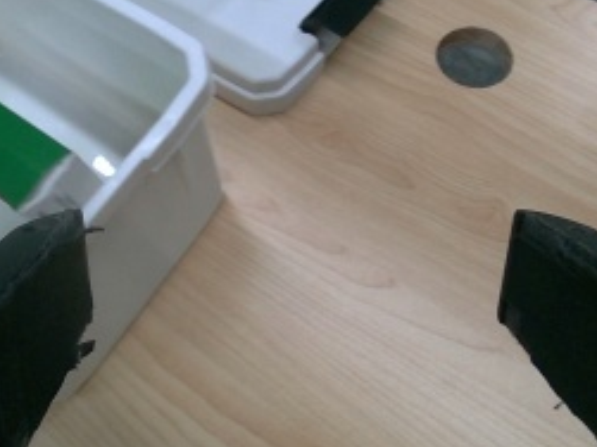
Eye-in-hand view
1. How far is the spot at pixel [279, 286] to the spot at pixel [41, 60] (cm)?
20.9 centimetres
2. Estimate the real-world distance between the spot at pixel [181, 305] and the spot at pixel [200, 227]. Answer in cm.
4.7 centimetres
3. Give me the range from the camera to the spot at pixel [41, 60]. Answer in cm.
31.6 centimetres
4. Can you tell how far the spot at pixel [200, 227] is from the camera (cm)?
30.3 centimetres
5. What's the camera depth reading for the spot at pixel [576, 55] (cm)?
34.9 centimetres
